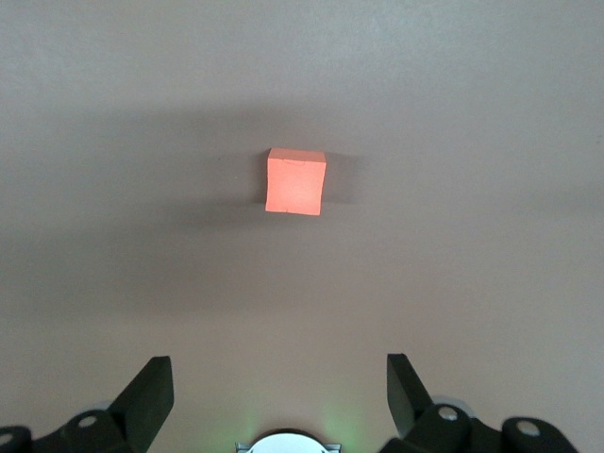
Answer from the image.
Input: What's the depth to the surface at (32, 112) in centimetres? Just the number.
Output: 42.2
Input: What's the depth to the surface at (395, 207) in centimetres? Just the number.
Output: 46.3
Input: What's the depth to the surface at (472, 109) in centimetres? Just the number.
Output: 41.1
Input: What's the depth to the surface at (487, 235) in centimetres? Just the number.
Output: 47.6
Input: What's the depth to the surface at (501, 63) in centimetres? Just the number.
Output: 39.1
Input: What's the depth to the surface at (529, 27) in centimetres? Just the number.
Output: 37.7
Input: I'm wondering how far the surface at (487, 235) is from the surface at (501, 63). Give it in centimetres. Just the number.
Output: 20.7
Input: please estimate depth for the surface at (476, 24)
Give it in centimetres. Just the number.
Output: 37.6
